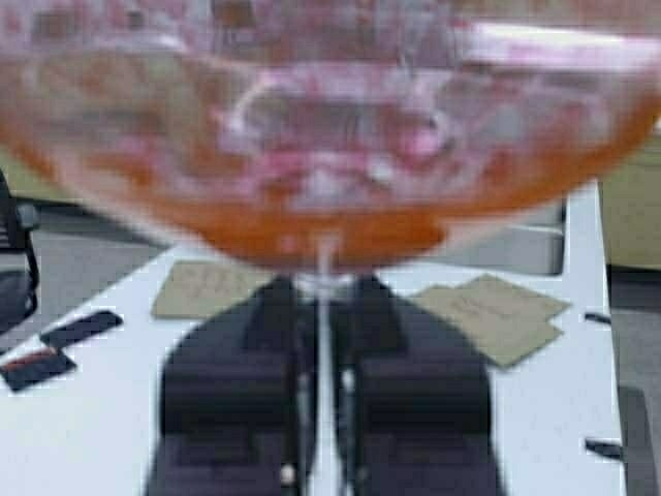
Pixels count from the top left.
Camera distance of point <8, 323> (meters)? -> around 1.89 metres
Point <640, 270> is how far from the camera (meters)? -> around 3.36 metres
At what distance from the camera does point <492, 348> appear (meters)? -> around 1.06 metres
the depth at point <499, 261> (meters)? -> around 1.57 metres
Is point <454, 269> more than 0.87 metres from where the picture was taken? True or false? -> true
